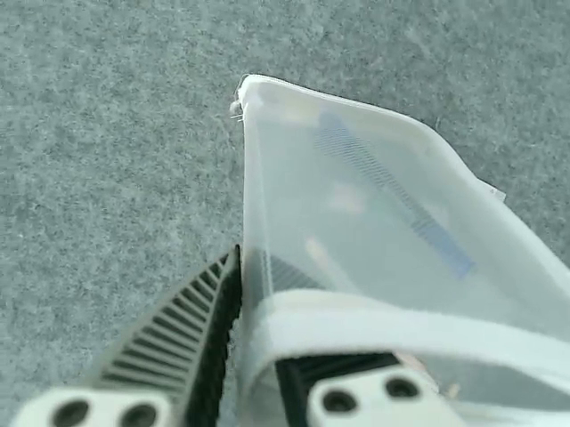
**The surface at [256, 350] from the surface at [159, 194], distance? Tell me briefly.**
Best guess: 174 mm.

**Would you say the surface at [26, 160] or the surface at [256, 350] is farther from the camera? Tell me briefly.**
The surface at [26, 160] is the more distant one.

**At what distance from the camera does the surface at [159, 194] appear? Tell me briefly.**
It's roughly 248 mm from the lens.

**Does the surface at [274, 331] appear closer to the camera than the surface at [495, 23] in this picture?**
Yep

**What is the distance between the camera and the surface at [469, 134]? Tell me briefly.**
Its depth is about 278 mm.

